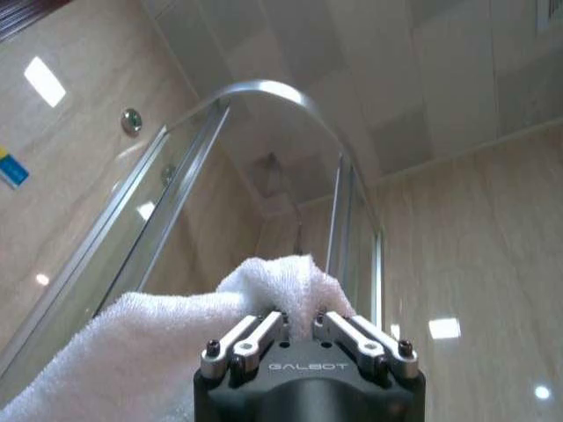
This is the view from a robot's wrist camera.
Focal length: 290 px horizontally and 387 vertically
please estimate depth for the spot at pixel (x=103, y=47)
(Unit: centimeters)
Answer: Depth: 135.3 cm.
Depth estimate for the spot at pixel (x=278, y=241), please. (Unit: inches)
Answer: About 79.6 in from the camera.
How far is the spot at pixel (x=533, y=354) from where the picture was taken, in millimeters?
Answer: The depth is 972 mm.
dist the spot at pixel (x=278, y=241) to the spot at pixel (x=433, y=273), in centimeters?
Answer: Estimated: 101.2 cm.
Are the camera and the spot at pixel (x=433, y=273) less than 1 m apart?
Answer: No.
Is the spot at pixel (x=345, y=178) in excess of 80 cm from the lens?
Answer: Yes.
